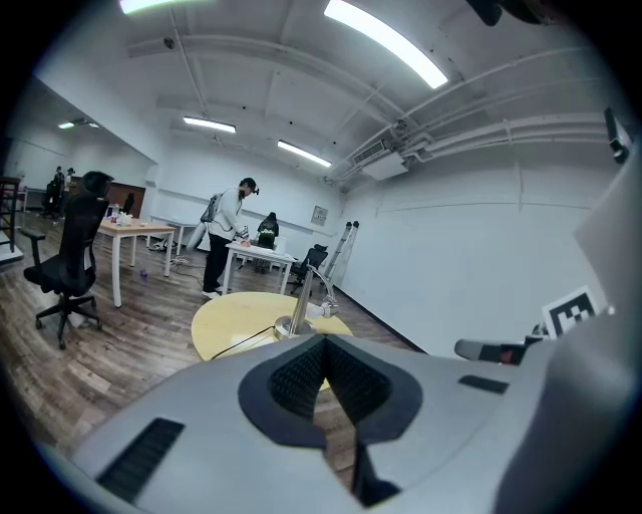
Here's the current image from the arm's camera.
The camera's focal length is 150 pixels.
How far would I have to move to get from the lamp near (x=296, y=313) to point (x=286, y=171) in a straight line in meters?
4.67

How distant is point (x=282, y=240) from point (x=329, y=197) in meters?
3.15

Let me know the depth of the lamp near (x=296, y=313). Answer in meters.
0.49

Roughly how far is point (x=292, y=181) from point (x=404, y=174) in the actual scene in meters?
3.07

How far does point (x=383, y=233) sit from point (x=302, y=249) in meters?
2.53

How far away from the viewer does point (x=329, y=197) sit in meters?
4.66

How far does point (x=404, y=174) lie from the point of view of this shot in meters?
2.67

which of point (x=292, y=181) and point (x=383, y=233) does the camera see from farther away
point (x=292, y=181)

